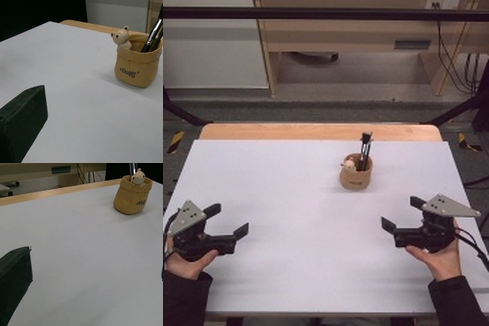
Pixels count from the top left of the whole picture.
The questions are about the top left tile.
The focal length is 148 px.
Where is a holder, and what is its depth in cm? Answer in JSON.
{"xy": [138, 64], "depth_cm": 24.6}
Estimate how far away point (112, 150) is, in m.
0.196
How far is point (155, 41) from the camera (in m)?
0.261
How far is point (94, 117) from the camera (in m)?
0.239
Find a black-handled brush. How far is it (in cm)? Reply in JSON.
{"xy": [157, 26], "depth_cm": 25.5}
